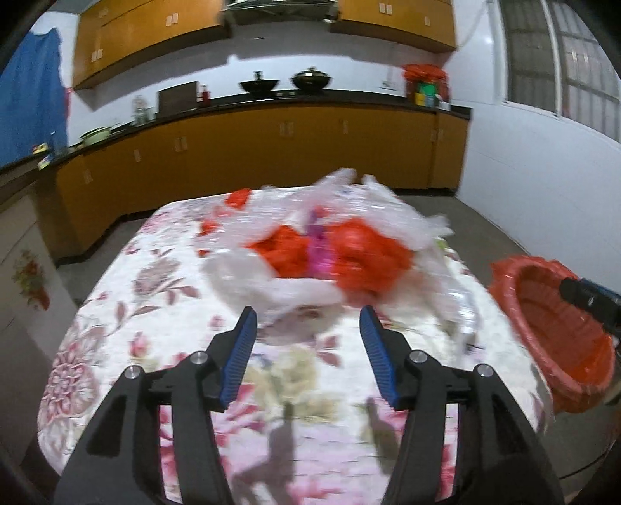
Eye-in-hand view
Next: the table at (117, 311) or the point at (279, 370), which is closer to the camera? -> the point at (279, 370)
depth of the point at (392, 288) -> approximately 26 cm
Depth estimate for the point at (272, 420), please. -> approximately 14 cm
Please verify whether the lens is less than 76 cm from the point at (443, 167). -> no
